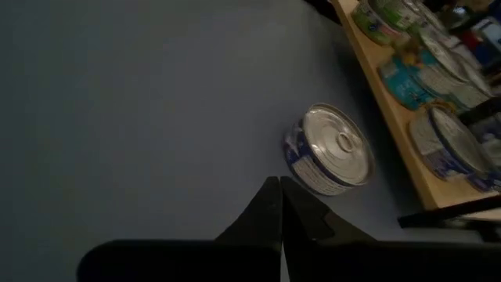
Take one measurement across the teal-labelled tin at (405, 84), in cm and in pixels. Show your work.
Physical span ≈ 6.9 cm
Edges: (390, 60), (419, 106)
Span in the image = √((419 − 390)² + (106 − 60)²) = 54 px
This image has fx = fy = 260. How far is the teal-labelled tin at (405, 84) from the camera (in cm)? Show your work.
Distance from the camera = focal length × physical span ÷ span in the image = 260 × 6.9 ÷ 54 = 33.2 cm
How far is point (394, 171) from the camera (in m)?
0.33
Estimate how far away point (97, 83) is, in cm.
17.5
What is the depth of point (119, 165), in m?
0.16
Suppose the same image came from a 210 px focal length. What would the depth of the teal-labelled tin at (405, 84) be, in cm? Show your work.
Distance from the camera = focal length × physical span ÷ span in the image = 210 × 6.9 ÷ 54 = 26.8 cm
